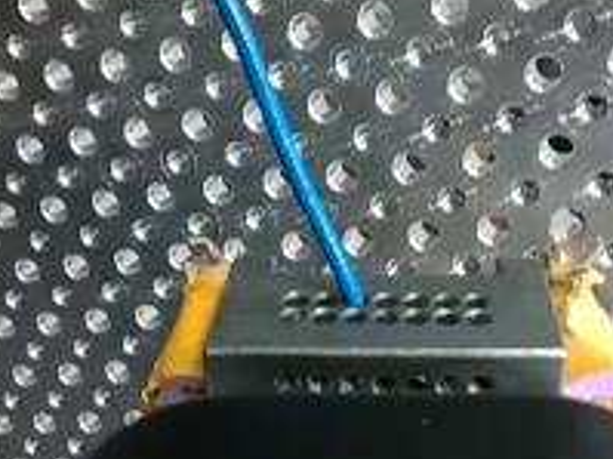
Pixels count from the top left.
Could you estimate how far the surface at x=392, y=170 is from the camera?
25.1 centimeters.

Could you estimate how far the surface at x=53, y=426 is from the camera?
34.9 centimeters.

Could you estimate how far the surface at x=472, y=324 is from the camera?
11.2 centimeters.

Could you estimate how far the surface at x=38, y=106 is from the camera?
28.8 centimeters.

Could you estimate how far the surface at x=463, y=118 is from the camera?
23.7 centimeters.

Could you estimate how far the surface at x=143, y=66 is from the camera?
26.7 centimeters.

